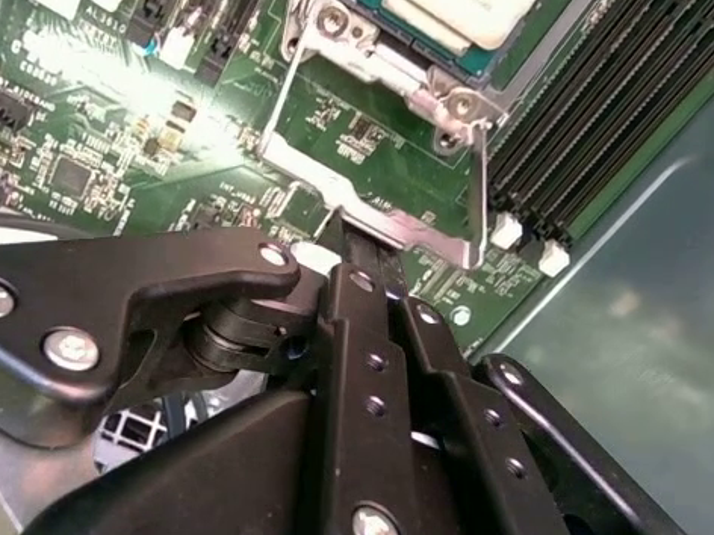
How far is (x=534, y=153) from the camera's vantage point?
198mm

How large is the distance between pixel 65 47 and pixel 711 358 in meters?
0.198

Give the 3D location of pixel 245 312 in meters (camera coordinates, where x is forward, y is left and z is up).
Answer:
(0.107, 0.020, -0.008)

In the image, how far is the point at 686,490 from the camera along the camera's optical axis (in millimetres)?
146

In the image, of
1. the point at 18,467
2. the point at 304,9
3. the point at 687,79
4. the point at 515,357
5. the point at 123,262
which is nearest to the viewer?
the point at 18,467

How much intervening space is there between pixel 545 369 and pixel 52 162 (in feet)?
0.586

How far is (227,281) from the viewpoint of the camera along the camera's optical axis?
10.0 centimetres

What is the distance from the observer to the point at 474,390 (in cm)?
10.2

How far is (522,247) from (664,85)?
0.064 m

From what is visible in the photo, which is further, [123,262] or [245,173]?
[245,173]

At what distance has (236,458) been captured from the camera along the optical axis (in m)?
0.070

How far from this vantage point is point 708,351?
0.159 metres

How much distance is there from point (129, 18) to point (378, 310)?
0.120 m

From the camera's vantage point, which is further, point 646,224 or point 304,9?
point 646,224

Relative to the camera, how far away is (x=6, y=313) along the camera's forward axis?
6.7 cm

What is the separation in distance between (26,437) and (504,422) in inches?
2.71

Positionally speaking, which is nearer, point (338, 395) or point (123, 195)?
point (338, 395)

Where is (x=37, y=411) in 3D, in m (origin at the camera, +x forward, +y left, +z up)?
(0.063, 0.035, -0.016)

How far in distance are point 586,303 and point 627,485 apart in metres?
0.109

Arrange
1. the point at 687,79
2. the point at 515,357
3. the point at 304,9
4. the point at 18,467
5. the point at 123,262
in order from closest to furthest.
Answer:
1. the point at 18,467
2. the point at 123,262
3. the point at 304,9
4. the point at 687,79
5. the point at 515,357

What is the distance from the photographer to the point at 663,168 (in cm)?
20.2

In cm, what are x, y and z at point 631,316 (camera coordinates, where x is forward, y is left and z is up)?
(18.6, -8.2, -1.5)

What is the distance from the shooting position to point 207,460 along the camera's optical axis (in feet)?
0.222
